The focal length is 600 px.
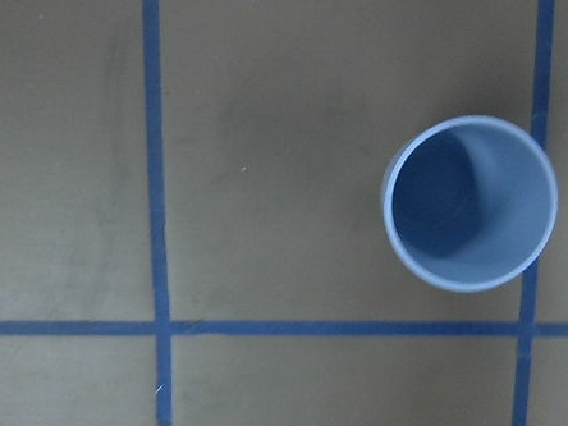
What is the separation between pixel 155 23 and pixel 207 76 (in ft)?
0.141

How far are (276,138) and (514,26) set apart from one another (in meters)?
0.159

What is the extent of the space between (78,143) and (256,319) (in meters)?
0.156

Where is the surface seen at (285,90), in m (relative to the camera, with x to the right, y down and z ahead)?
(0.001, -0.075, 0.368)

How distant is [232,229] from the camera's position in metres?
0.380

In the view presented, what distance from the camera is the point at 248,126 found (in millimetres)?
372

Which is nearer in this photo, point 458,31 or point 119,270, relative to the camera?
point 458,31

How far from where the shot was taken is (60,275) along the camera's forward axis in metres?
0.391

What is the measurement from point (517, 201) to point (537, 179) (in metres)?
0.033

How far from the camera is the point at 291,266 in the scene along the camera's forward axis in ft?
1.250

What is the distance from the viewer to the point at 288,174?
374mm

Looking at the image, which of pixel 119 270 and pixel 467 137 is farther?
pixel 119 270

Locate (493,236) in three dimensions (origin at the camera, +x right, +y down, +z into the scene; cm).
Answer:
(11.5, 1.3, 32.2)

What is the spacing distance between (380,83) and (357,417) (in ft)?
0.714

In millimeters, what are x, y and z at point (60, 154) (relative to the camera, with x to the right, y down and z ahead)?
(-138, -36, 381)

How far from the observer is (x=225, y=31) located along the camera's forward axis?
0.366 m

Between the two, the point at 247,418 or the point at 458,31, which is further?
the point at 247,418

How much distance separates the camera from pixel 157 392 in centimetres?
39.7

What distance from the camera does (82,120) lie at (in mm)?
378

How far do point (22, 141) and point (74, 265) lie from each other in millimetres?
83

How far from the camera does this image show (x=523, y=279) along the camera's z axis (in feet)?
1.225
